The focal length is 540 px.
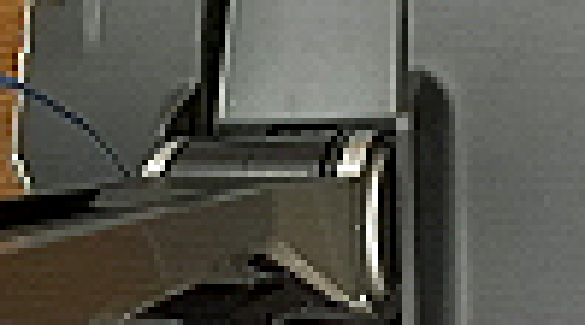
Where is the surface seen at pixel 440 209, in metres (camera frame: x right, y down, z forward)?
(0.108, 0.035, 0.387)

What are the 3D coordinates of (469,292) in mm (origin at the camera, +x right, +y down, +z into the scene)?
(126, 93, 378)

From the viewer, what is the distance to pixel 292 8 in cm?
49.5

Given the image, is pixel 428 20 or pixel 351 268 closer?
pixel 351 268

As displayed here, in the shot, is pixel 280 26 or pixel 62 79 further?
pixel 62 79

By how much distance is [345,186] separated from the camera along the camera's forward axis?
322mm

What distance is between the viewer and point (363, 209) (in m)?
0.332

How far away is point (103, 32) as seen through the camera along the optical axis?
1.774ft

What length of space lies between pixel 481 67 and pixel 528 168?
0.082m

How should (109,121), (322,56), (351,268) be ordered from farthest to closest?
(109,121), (322,56), (351,268)

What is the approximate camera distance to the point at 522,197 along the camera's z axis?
375 mm

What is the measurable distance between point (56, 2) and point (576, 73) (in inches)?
19.73

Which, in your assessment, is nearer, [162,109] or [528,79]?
[528,79]

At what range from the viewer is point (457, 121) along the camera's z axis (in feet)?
1.285

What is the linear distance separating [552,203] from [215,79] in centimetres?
30.8

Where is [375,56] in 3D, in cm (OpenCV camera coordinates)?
(7.2, -9.2, 45.4)

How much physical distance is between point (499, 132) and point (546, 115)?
0.117 feet

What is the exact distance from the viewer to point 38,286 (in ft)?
0.474

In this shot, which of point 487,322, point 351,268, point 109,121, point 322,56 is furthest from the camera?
point 109,121

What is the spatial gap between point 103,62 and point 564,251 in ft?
1.461

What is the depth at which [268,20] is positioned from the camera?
19.80 inches

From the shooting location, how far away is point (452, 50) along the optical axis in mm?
399

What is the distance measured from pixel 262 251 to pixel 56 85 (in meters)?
0.400
